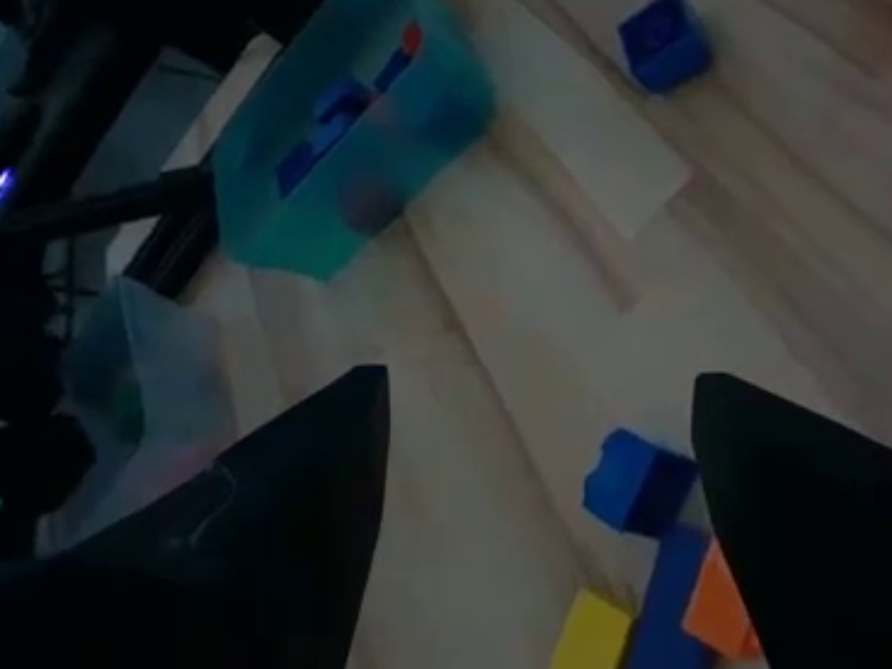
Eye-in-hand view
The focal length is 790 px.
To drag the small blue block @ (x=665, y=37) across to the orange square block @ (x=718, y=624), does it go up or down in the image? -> Down
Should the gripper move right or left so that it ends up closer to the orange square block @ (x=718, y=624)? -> Right
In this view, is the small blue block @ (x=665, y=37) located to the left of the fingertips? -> No
